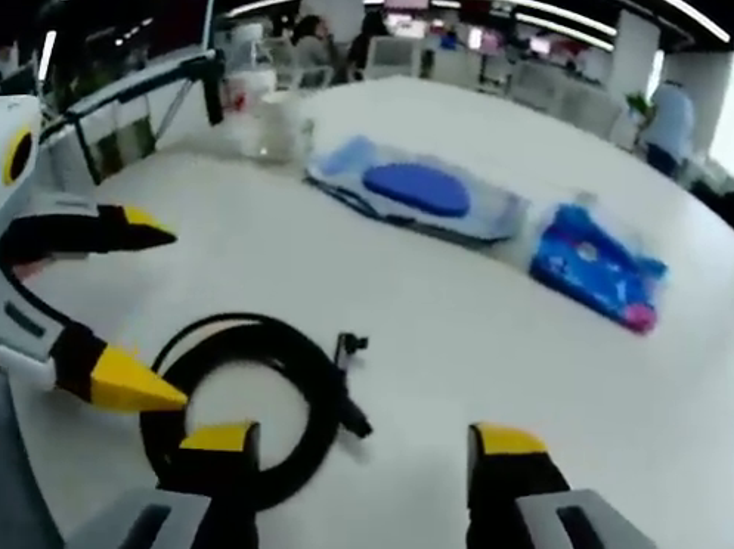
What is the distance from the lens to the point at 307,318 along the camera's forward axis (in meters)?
0.190

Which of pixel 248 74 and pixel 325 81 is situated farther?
pixel 325 81

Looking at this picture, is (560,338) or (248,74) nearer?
(560,338)

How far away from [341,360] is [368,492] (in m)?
0.069

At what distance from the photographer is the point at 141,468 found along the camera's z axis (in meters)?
0.109

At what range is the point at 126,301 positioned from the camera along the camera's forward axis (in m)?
0.190

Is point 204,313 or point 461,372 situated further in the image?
point 204,313

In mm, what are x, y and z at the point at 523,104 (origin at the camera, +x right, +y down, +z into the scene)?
(1438, -1578, 2299)

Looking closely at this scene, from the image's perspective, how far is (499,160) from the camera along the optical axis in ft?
1.303

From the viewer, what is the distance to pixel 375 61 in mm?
2171

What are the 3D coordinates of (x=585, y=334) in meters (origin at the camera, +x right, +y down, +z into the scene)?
(0.160, 0.042, 0.185)

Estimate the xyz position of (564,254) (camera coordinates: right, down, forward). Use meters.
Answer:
(0.164, -0.018, 0.222)

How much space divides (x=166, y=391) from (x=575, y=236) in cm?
30.5

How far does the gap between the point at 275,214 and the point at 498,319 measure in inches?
8.01

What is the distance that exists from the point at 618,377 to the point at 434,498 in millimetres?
155

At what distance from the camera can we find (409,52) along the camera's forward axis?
2.258m

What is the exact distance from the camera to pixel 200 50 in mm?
378

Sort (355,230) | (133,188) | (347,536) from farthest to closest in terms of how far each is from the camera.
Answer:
(133,188) → (355,230) → (347,536)

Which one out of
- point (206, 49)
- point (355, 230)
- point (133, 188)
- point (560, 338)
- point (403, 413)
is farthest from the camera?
point (206, 49)

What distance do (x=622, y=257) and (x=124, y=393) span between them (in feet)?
1.157

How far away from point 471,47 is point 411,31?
2.152 feet

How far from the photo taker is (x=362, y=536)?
0.334 feet

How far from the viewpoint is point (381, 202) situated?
27.8 cm
